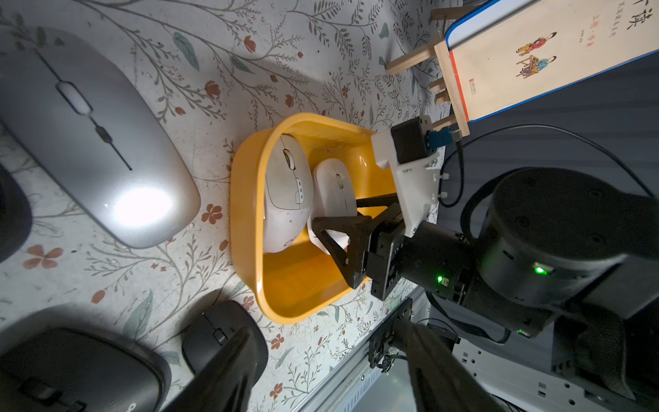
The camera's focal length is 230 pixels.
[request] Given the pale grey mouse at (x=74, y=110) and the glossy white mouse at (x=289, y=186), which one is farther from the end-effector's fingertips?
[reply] the pale grey mouse
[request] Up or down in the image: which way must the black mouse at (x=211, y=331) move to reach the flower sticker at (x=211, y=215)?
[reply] up
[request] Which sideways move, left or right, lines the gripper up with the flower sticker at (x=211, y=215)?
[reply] left
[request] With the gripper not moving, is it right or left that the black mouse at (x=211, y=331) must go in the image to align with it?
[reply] right
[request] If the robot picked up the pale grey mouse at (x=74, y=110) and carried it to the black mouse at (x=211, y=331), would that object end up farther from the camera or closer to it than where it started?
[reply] farther
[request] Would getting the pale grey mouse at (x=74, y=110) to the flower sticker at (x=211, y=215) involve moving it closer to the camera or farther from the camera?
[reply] farther
